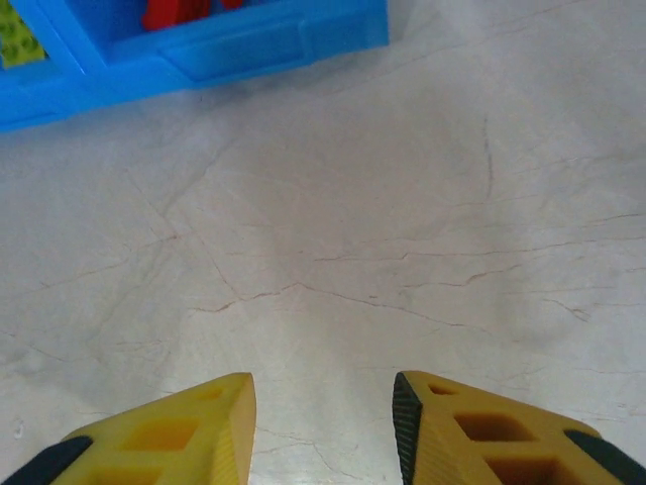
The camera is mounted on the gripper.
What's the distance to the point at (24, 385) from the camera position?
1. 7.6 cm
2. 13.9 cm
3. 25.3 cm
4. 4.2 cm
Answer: 3
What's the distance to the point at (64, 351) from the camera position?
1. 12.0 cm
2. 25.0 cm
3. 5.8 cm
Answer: 2
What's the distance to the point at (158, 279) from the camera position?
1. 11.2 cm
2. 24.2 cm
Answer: 2
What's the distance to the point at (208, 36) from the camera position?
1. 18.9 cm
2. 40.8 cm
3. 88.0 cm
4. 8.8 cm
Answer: 1
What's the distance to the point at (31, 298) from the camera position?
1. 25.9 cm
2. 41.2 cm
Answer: 1
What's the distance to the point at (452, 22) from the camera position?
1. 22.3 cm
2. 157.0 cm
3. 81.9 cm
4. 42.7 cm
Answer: 1
